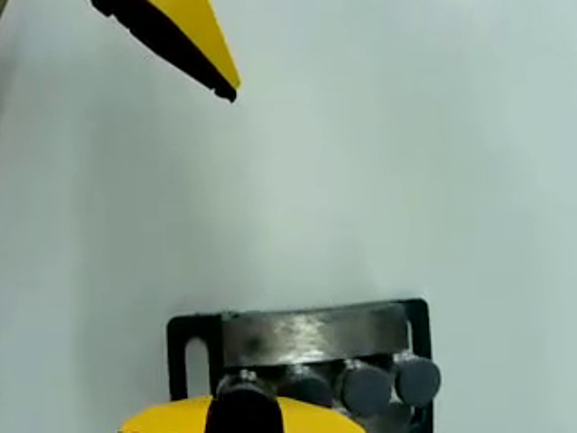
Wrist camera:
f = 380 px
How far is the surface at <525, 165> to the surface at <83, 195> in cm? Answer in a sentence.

I get 29.5 centimetres.

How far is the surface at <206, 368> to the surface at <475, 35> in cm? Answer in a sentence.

I get 31.6 centimetres.

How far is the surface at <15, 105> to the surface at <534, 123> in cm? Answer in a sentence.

I get 38.6 centimetres.

